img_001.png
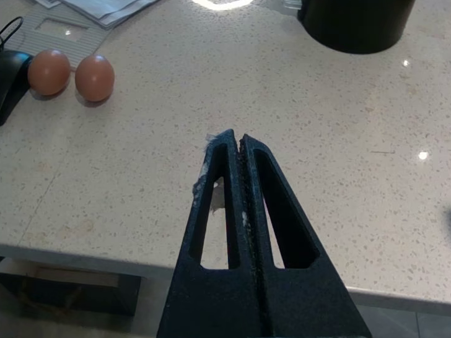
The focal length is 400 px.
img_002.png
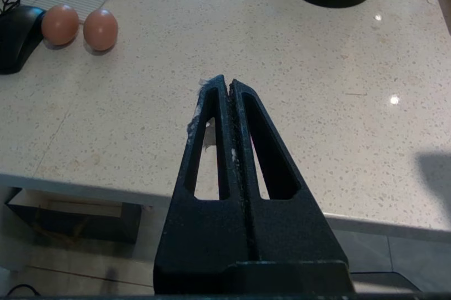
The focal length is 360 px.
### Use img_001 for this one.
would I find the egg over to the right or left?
Left.

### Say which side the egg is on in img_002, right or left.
Left.

